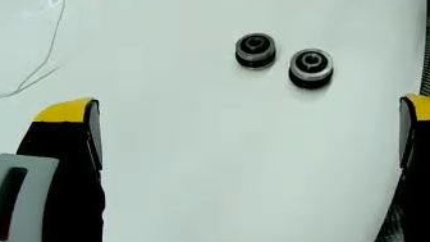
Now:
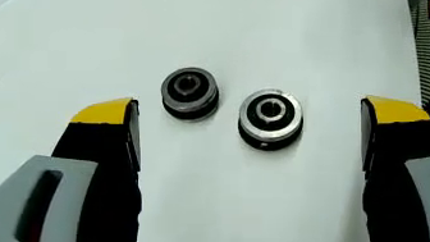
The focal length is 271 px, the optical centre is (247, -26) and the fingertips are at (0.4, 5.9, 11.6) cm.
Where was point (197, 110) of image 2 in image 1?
[261, 60]
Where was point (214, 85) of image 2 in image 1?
[273, 44]
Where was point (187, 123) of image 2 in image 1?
[252, 69]
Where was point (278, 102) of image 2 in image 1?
[317, 56]
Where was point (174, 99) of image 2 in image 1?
[245, 51]
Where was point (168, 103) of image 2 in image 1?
[240, 54]
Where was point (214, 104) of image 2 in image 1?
[273, 57]
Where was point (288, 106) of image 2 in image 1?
[324, 59]
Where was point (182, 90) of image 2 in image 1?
[251, 46]
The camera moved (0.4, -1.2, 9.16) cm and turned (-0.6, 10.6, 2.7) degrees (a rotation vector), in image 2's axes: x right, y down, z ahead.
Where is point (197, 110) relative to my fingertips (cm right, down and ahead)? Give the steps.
Match in image 1: (261, 60)
Lens distortion: too large to triangulate
Depth ~ 16.9 cm
Right of the camera ~ -3.5 cm
Down from the camera ~ 9.4 cm
Offset = (right, down, depth) - fingertips = (-3.5, 9.4, 16.9) - (0.4, 5.9, 11.6) = (-3.9, 3.5, 5.3) cm
Would closing now pinch that exact spot? no
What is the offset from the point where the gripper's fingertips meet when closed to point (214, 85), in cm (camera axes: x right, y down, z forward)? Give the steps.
Match in image 1: (273, 44)
Lens distortion: too large to triangulate
Depth ~ 18.4 cm
Right of the camera ~ -2.4 cm
Down from the camera ~ 8.0 cm
Offset = (right, down, depth) - fingertips = (-2.4, 8.0, 18.4) - (0.4, 5.9, 11.6) = (-2.8, 2.1, 6.8) cm
Would closing now pinch that exact spot? no
